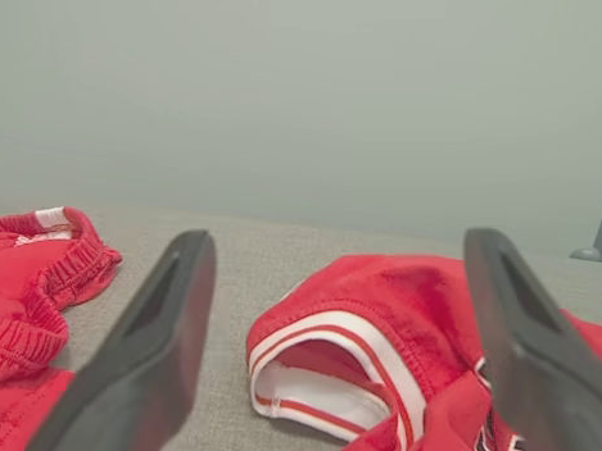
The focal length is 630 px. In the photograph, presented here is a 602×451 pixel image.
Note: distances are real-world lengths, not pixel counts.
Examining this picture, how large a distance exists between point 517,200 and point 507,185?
0.083 ft

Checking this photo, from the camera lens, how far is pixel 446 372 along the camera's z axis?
0.275m

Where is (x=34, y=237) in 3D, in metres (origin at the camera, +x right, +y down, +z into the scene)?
(-0.162, 0.007, 0.399)

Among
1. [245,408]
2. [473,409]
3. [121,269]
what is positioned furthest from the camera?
[121,269]

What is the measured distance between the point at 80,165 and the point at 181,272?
0.739 meters

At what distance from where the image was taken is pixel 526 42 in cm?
66.6

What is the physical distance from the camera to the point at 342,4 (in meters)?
0.668

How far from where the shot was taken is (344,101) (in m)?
0.715

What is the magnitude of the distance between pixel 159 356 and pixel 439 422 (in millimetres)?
171

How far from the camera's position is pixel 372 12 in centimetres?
66.9

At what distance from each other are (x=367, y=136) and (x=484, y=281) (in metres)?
0.650

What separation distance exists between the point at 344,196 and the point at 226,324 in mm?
433

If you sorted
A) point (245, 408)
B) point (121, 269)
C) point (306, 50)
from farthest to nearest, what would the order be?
1. point (306, 50)
2. point (121, 269)
3. point (245, 408)

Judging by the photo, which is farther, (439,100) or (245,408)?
(439,100)

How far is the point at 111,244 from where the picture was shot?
0.439 m

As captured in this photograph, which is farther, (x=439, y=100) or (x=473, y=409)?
(x=439, y=100)

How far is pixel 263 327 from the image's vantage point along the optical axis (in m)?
0.294

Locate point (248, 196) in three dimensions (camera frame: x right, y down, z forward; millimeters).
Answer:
(-63, -35, 780)

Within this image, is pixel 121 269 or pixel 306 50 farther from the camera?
pixel 306 50

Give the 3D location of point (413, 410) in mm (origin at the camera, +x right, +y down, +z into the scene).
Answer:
(48, 79, 268)

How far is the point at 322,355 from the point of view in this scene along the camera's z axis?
274 mm

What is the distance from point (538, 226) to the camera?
0.761 metres

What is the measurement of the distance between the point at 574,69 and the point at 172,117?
46.0 centimetres
